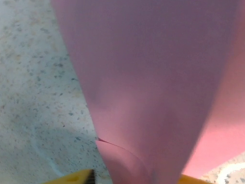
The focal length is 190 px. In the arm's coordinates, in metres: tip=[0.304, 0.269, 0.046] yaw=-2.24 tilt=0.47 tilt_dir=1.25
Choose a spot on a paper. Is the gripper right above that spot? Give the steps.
Paper: at (161, 63)
Going straight down, the gripper lands at: (149, 132)
Offset right in the picture ≈ 0.003 m
Offset up in the picture ≈ 0.046 m
Picture right, in the arm's axes = (cos(yaw), sin(yaw)) = (cos(-2.24), sin(-2.24)) = (-0.620, -0.784)
Picture up, in the arm's axes = (-sin(yaw), cos(yaw)) = (0.784, -0.620)
Move = offset right * picture right + offset up * picture up = 0.003 * (-0.620, -0.784) + 0.046 * (0.784, -0.620) = (0.034, -0.031) m
New position = tip + move = (0.304, 0.269) + (0.034, -0.031) = (0.338, 0.238) m
Length of the move = sqrt(0.034^2 + (-0.031)^2) = 0.046 m
Lined up (within 0.02 m)? 0.046 >= 0.02, so no
